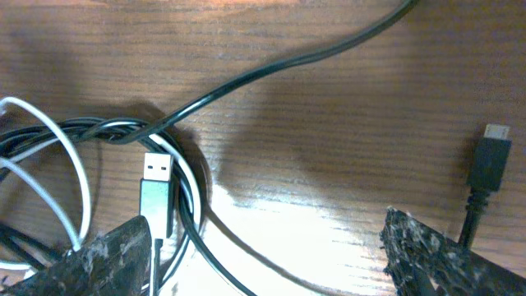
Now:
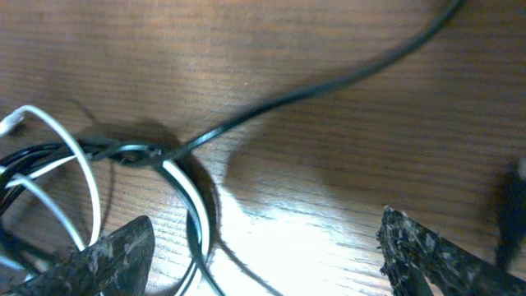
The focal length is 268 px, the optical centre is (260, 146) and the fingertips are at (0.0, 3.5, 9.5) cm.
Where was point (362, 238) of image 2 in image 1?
[348, 223]
